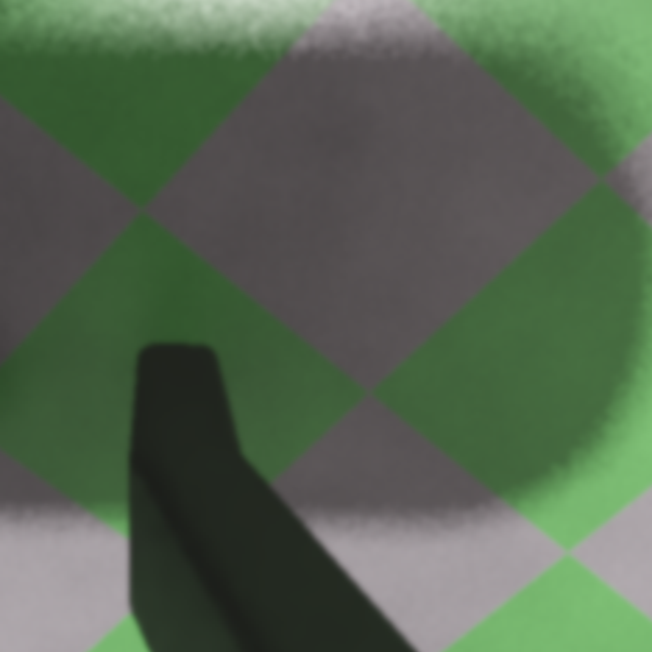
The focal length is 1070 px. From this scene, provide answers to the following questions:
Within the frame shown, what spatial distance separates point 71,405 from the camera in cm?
13.4

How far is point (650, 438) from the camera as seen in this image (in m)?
0.147

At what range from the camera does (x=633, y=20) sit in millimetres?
121

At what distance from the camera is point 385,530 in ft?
0.487
